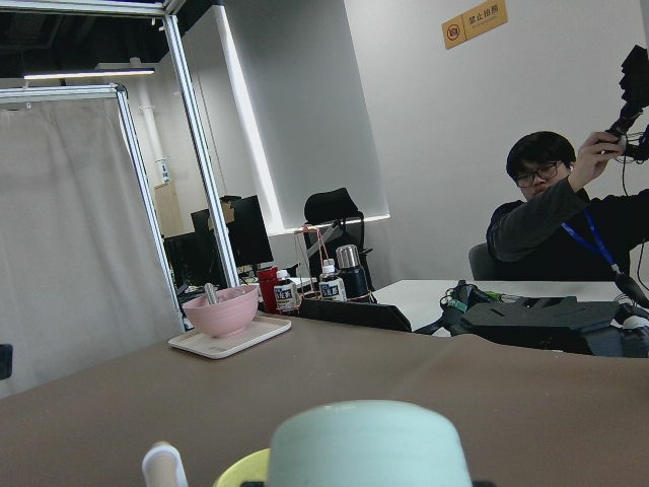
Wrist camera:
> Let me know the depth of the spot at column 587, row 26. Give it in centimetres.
215.9 cm
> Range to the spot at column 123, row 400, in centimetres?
89.6 cm
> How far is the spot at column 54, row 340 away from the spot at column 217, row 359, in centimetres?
91.9 cm
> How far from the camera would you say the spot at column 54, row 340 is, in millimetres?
1612 mm
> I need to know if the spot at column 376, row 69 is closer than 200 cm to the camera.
no
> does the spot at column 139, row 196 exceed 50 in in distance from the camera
yes
